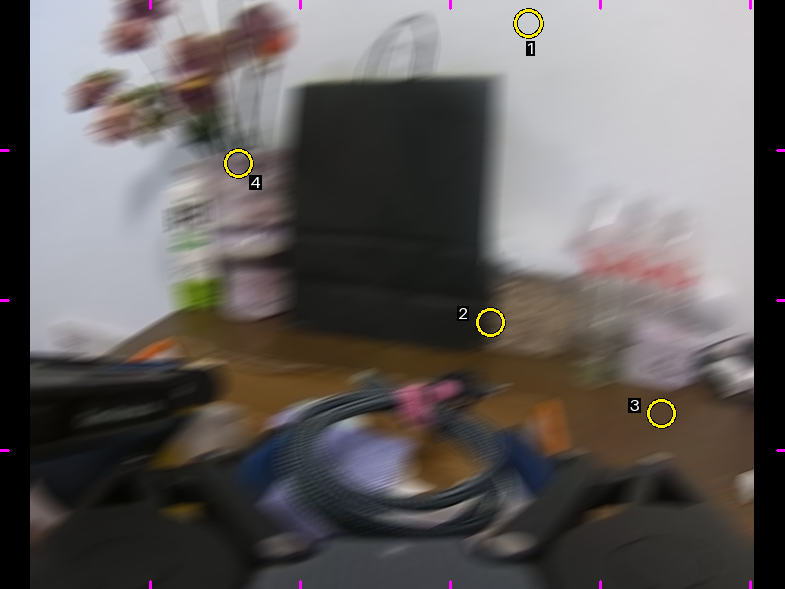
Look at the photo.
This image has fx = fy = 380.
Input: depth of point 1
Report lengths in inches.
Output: 16.7 inches.
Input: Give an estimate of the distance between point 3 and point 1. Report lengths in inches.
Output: 21.3 inches.
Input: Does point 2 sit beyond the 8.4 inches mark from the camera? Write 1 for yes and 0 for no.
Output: 1
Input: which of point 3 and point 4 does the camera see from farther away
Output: Point 4.
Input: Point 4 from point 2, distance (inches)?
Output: 15.4 inches.
